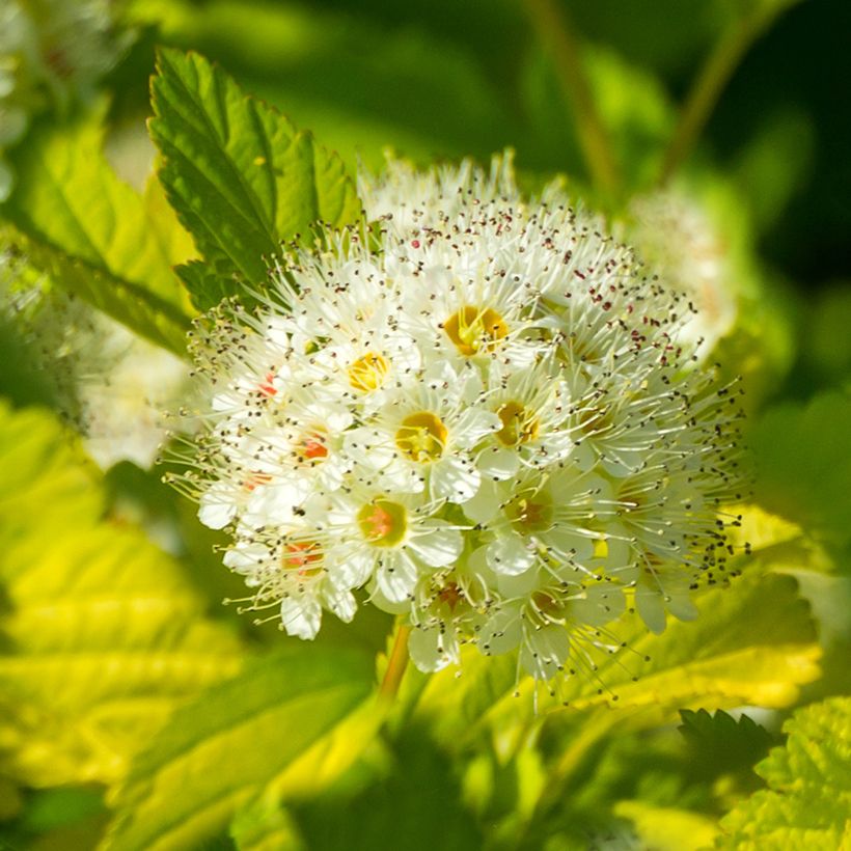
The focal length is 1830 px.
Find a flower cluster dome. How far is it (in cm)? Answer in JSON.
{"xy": [466, 426], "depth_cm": 14.5}
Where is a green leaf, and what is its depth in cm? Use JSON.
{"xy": [673, 675], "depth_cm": 15.9}
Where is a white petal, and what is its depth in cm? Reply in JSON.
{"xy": [545, 651], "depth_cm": 15.0}
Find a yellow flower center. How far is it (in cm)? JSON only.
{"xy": [475, 329], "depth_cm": 15.0}
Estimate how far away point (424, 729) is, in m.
0.158
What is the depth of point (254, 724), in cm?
15.6
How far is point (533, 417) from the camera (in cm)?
14.8
